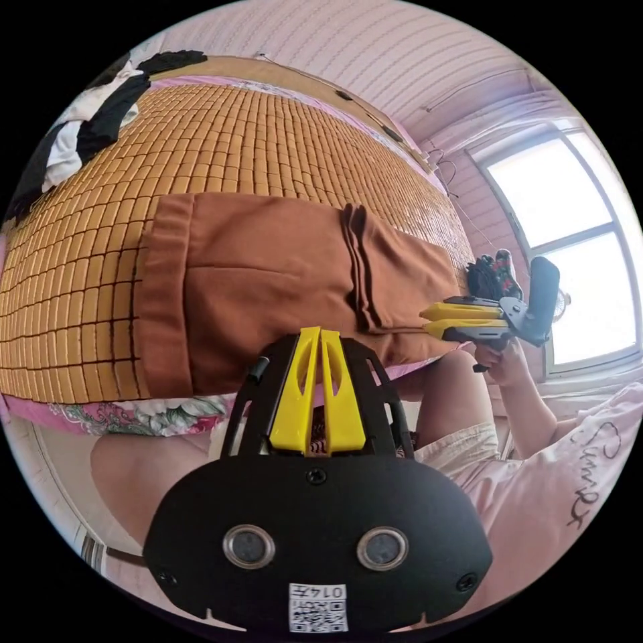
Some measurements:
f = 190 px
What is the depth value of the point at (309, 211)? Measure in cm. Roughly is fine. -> 23 cm
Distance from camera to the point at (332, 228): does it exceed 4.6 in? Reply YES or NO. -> YES
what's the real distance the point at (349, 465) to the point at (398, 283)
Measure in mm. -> 318 mm
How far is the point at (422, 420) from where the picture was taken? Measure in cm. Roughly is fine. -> 41 cm
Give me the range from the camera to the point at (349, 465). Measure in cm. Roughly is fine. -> 5 cm
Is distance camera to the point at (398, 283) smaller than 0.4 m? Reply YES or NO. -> YES
